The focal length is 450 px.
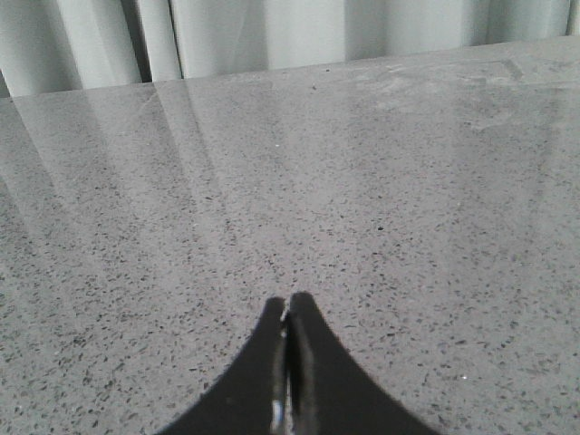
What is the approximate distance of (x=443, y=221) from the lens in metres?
0.261

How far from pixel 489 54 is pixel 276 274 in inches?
18.49

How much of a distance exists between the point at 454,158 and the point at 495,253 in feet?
0.379

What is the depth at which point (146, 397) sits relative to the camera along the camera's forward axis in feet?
0.590

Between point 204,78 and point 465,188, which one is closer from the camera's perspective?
point 465,188

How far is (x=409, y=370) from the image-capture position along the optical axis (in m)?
0.177

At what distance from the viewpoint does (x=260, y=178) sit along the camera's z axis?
13.30 inches

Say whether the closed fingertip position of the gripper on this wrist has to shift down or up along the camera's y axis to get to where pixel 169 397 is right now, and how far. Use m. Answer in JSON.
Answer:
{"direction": "down", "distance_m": 0.044}

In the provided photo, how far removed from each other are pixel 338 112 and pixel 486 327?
293 mm

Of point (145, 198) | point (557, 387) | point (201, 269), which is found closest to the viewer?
point (557, 387)

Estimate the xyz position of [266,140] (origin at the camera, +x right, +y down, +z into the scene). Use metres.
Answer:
(-0.018, -0.061, 0.404)

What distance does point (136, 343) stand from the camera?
0.206 meters

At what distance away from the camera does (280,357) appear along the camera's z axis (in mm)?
83

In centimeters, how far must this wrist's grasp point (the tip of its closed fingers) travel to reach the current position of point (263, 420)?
5.4

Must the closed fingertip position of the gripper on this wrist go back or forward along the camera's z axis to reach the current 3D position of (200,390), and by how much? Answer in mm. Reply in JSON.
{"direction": "forward", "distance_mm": 64}

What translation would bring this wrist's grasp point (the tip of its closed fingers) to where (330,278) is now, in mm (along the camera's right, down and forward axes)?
(19, 5, 113)

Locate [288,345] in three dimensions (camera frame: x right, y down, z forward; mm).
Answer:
(0, 28, 89)

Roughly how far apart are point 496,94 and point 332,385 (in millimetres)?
434

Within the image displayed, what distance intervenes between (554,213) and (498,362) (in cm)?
12.1

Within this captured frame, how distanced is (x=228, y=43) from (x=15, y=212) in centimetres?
38.1

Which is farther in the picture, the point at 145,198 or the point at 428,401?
the point at 145,198

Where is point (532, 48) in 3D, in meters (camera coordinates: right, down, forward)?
(0.307, -0.198, 0.562)

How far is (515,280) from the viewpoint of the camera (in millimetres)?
213

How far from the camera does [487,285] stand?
0.212 meters

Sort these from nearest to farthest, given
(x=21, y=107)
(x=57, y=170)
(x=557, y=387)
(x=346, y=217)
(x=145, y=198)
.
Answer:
(x=557, y=387) → (x=346, y=217) → (x=145, y=198) → (x=57, y=170) → (x=21, y=107)

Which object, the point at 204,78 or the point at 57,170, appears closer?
the point at 57,170

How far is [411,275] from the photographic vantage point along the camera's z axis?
22.4cm
